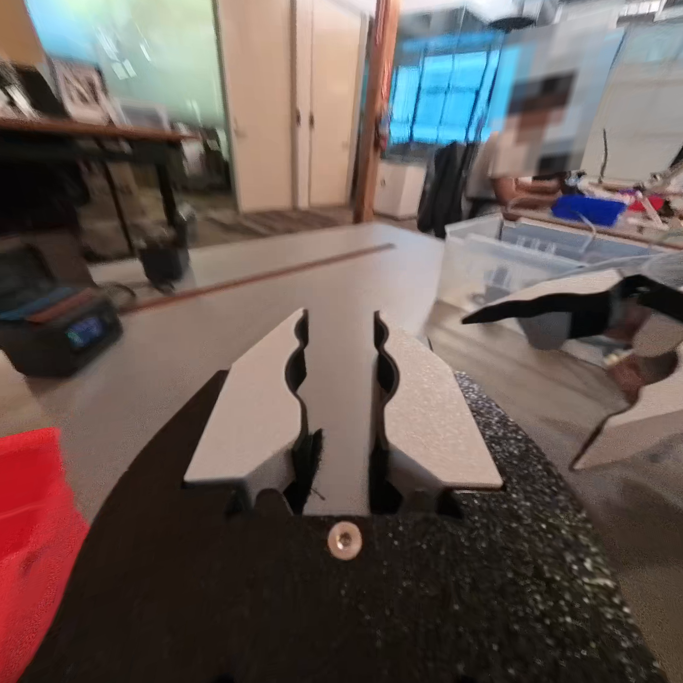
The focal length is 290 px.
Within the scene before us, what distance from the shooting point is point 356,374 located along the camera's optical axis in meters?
0.28

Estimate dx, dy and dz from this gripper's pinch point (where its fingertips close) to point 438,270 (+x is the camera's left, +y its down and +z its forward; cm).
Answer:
(-18.2, -11.8, 38.7)

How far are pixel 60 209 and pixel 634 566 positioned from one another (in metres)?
1.83

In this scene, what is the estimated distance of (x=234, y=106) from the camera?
3.31 meters

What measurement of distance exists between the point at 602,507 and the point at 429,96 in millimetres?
5924

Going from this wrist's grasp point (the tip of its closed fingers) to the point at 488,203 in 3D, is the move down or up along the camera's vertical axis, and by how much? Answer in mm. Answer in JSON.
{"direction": "up", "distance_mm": 866}

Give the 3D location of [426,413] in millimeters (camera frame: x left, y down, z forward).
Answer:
(-23, 20, 79)

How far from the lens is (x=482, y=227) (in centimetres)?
44.2

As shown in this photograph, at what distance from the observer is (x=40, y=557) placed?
7.1 centimetres

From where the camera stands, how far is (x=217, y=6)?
2788mm

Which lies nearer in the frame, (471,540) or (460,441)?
(471,540)

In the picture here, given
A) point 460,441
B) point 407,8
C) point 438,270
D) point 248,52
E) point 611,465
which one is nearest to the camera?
point 460,441

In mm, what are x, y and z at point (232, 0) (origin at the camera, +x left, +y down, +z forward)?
(1101, -3431, 2883)

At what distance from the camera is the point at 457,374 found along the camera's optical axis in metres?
0.09

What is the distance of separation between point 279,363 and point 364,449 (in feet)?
0.45

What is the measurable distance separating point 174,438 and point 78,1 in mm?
4027

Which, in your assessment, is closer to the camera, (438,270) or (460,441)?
(460,441)

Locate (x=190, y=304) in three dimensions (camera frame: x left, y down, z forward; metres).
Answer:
(0.188, -0.046, 0.356)

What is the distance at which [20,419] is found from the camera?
0.665 ft

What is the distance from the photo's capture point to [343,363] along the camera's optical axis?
0.945 feet

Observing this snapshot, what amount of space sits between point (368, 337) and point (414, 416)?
0.835ft

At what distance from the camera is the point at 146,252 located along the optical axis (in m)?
0.38

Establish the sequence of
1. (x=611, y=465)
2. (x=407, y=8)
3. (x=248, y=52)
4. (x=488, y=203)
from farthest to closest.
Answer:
(x=407, y=8)
(x=248, y=52)
(x=488, y=203)
(x=611, y=465)

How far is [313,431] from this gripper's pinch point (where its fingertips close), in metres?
0.11

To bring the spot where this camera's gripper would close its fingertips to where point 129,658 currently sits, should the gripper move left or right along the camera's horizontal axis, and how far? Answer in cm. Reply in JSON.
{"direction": "left", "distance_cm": 2.8}

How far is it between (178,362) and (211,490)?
0.24m

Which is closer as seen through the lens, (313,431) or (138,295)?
(313,431)
